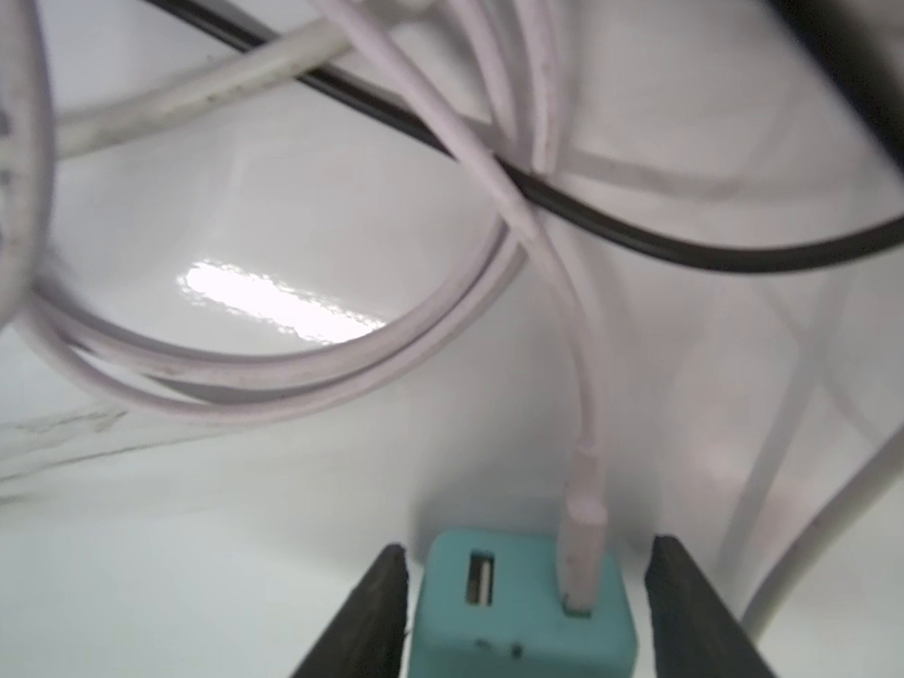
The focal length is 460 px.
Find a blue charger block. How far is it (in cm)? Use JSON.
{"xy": [522, 671], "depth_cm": 7.3}
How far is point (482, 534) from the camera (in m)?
0.09
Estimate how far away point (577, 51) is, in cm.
6.9
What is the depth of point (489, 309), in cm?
8.5
